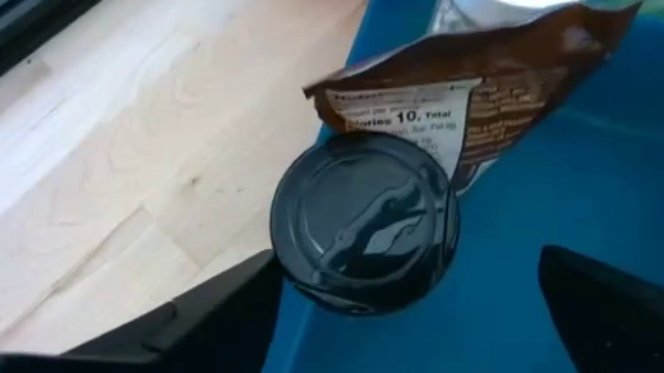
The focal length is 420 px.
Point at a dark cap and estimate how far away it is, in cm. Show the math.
Position in the image: (364, 220)
Edges: (271, 223), (457, 223)
Size in the image = 457 - 271 = 186 px
True size ~ 4.2 cm
Depth = focal length * true size / size in the image = 420 * 4.2 / 186 = 9.5 cm
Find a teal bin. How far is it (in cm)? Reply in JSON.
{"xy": [635, 183], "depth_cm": 20.4}
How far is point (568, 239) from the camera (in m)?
0.195
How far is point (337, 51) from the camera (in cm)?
22.7
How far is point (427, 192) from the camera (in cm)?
9.4
